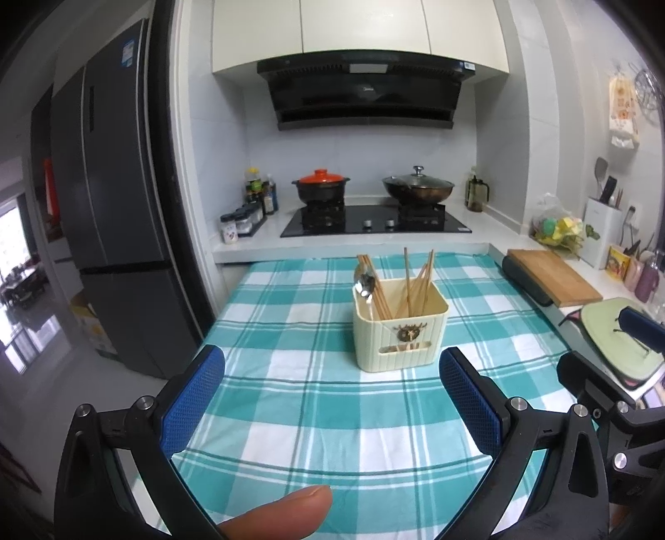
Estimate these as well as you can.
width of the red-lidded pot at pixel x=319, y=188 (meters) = 0.201
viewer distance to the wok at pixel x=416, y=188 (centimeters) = 91.1
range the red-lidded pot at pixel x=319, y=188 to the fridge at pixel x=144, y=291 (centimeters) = 89.1
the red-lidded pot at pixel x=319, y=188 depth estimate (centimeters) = 99.5
